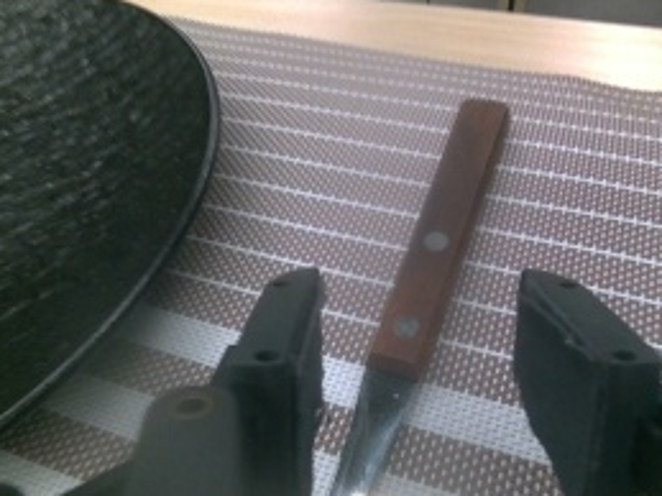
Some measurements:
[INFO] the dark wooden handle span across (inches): 0.5
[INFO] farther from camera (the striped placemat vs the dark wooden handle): striped placemat
